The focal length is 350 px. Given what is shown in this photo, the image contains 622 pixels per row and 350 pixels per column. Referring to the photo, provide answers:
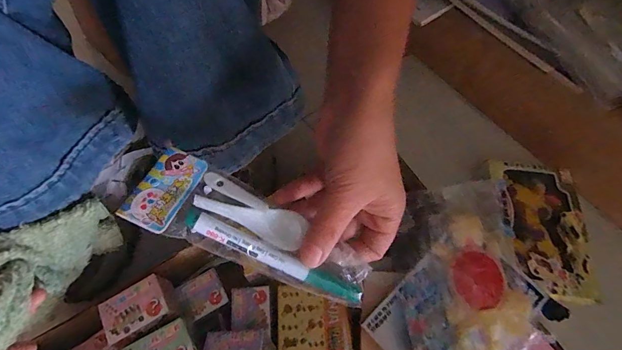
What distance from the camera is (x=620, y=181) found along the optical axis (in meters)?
0.462

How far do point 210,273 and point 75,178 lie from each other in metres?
0.175

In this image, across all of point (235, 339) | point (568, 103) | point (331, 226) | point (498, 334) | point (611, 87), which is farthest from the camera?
point (568, 103)

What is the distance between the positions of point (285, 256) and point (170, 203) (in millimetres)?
78

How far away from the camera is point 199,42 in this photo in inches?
9.27

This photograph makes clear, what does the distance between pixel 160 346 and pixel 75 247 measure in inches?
4.62

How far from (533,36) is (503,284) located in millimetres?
313

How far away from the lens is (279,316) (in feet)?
1.261

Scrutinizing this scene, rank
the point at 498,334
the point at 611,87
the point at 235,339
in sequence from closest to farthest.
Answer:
the point at 498,334, the point at 235,339, the point at 611,87

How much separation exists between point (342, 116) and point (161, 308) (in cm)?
26.4

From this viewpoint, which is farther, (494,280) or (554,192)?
(554,192)

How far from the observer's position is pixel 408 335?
33.1 cm

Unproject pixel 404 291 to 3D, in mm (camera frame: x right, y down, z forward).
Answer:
(89, 111, 345)

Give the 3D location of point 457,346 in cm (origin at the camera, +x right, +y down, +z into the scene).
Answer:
(12.7, 14.9, 31.7)

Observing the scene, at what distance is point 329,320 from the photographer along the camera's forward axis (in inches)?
14.57

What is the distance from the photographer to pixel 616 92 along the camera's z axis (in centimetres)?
40.9

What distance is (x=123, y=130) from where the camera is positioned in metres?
0.345

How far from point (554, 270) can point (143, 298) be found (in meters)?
0.449

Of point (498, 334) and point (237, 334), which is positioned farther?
point (237, 334)

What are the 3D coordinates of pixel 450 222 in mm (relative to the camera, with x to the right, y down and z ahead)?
(134, 46, 347)

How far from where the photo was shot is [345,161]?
0.719 ft

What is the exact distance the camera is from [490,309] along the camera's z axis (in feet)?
1.040
